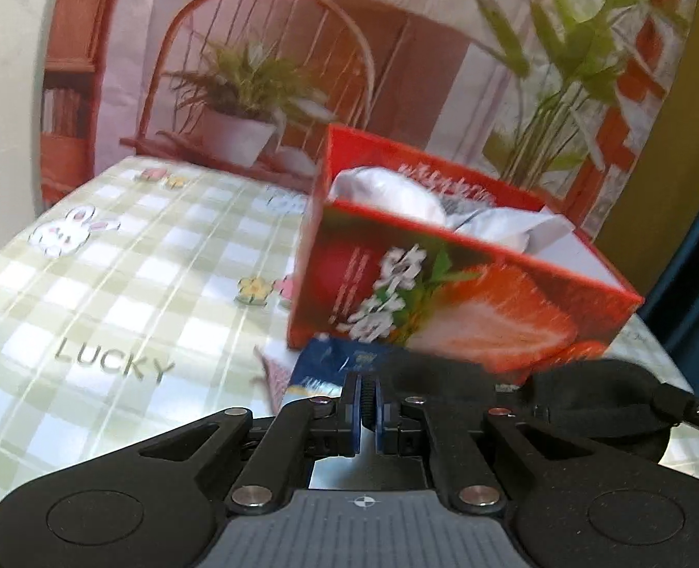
- What's the distance from my viewpoint to the red strawberry box located at [456, 298]?
A) 0.126m
B) 0.277m
- B)
- What's the distance from my viewpoint to pixel [353, 313]?
A) 0.281m
B) 0.079m
C) 0.149m
D) 0.528m
- A)
- What's the distance from my viewpoint to the green checked cloth located at [115, 303]?
A) 0.126m
B) 0.276m
- B)
- What's the distance from my viewpoint to the blue snack bag located at [332, 368]?
A) 0.109m
B) 0.070m
C) 0.268m
D) 0.171m
- C)
- What's the distance from my viewpoint to pixel [125, 78]?
A) 0.326m
B) 0.175m
C) 0.606m
D) 1.128m
- C)
- What's the distance from my viewpoint to pixel [196, 320]?
A) 0.116m
B) 0.184m
C) 0.294m
- C)
- depth of pixel [276, 477]
A) 0.036m
B) 0.063m
C) 0.111m
D) 0.021m
- B)
- How far is pixel [180, 143] from where the picture was taken?
A) 0.673m
B) 0.322m
C) 0.466m
D) 0.974m
- A)
